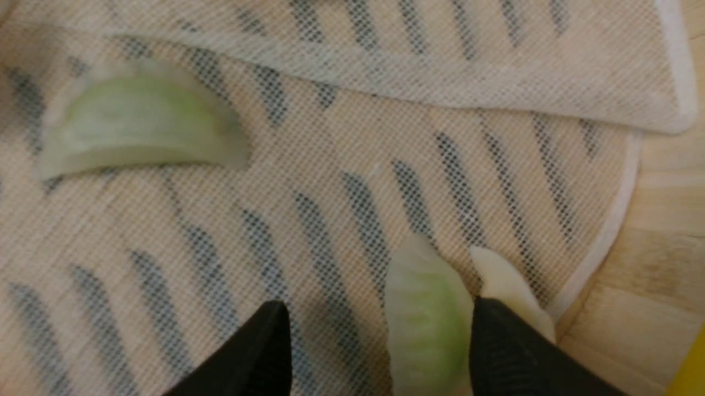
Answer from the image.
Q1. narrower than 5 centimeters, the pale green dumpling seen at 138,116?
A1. yes

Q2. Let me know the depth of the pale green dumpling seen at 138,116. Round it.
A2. around 12 centimeters

